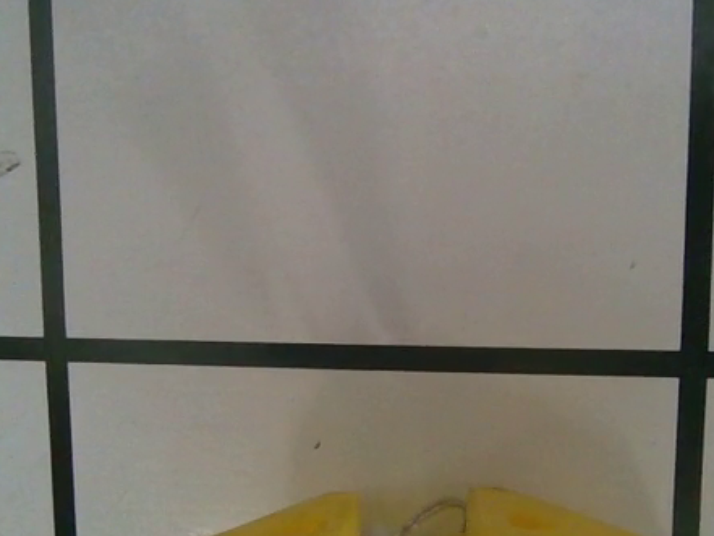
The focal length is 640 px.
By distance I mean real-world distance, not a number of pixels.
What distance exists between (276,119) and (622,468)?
0.242ft

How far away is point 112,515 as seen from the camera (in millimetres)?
107

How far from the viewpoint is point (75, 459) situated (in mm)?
108

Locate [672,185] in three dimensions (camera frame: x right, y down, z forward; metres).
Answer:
(0.045, -0.012, 0.088)

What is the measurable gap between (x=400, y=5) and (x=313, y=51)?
0.047 feet

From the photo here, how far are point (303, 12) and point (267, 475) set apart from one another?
7.1 cm

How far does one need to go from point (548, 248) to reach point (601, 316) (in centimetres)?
1.3

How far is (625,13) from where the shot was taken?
0.289ft

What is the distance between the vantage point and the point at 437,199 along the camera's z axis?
0.094m

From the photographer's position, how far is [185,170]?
10.1 centimetres

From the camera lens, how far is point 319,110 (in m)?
0.096

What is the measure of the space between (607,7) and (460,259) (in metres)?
0.041

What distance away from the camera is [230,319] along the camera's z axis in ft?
0.332

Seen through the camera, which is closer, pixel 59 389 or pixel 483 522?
pixel 483 522

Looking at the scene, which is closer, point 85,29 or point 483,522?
point 483,522

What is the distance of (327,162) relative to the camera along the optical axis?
9.7 cm

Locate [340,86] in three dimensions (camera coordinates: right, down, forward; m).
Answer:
(-0.002, -0.027, 0.096)

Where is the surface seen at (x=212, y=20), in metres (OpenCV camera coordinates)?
(-0.021, -0.037, 0.098)

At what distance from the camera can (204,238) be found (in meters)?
0.101
